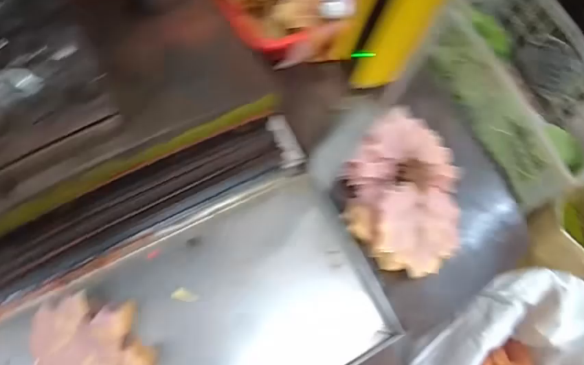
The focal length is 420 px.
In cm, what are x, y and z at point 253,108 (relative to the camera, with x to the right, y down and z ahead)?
(-3.3, -6.6, 37.3)

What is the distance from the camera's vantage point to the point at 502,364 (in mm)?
657

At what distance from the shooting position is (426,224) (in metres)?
0.40

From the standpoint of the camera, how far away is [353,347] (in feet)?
1.34

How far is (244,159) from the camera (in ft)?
1.29

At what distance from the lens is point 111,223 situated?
343 millimetres

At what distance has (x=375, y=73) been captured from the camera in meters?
0.24

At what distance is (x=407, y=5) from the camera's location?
7.73 inches

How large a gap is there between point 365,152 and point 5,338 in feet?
1.31

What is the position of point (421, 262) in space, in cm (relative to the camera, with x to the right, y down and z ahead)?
(12.8, 7.5, 39.4)

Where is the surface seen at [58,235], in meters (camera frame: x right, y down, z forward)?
(-0.197, 0.042, 0.318)

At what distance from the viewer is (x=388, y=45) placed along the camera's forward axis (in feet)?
0.73

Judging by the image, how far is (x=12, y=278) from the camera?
30.8 cm
